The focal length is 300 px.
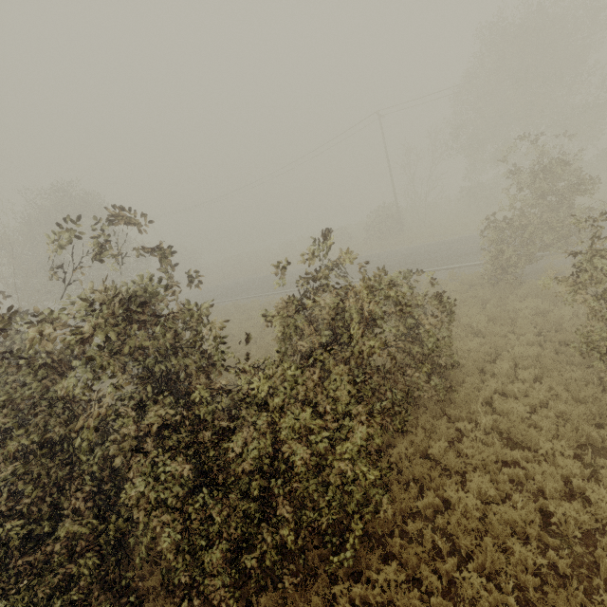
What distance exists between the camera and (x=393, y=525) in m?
6.50

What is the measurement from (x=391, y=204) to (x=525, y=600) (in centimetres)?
3420

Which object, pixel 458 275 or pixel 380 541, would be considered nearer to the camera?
pixel 380 541

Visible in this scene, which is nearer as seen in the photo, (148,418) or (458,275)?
(148,418)

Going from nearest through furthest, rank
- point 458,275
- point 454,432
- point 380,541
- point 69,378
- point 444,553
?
point 69,378, point 444,553, point 380,541, point 454,432, point 458,275

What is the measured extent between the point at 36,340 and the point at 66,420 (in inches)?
62.1

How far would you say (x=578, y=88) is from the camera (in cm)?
2022

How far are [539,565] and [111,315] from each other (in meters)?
8.23

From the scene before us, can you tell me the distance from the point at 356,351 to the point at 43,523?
6.45 meters

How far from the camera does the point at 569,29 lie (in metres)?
20.6

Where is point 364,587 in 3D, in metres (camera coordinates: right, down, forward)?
(1.11, 5.14, 5.49)

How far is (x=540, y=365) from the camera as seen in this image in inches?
363

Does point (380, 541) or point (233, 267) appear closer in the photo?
point (380, 541)

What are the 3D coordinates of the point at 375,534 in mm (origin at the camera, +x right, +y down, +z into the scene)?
(1493, 4815, 6328)

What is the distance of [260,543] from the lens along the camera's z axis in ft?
18.0

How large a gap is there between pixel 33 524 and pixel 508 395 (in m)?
10.8

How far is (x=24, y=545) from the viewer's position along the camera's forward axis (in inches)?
230

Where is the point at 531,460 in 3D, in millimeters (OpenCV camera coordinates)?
(5058, 3481, 6730)

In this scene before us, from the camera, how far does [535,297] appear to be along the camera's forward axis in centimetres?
1266

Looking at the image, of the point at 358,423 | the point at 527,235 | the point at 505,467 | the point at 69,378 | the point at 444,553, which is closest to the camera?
the point at 358,423

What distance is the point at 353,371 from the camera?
22.3 feet
